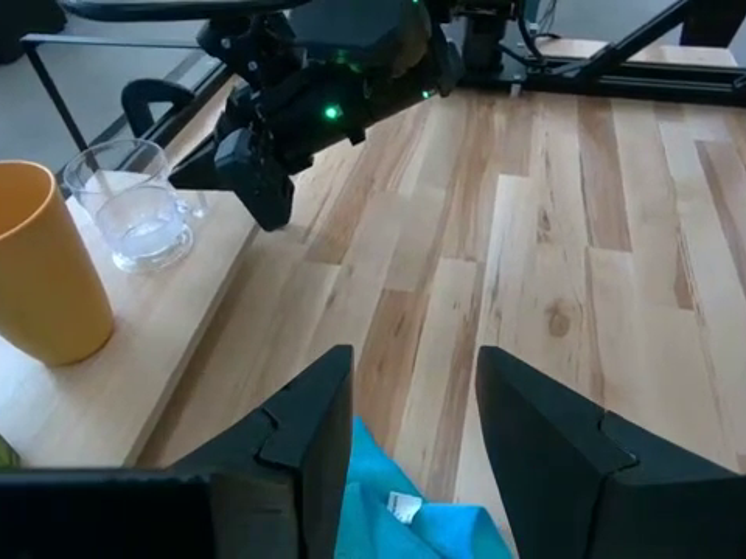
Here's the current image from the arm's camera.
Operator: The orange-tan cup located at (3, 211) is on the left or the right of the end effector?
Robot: Left, that's it.
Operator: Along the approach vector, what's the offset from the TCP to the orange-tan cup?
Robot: Something like 21.4 centimetres.
